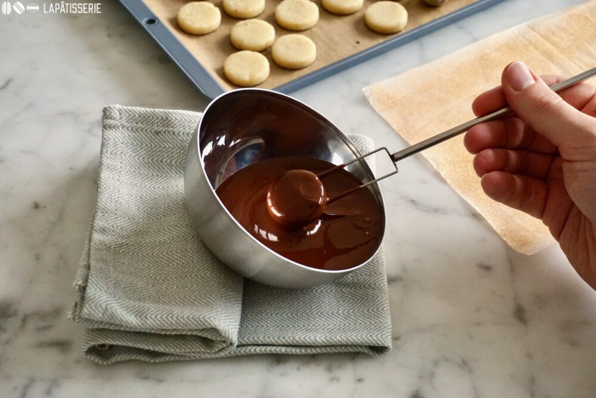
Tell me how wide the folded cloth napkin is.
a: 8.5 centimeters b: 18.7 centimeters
b
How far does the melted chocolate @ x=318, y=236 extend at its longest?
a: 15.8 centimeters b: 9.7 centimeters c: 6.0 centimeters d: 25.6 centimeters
b
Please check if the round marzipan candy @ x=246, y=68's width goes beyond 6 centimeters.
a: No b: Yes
a
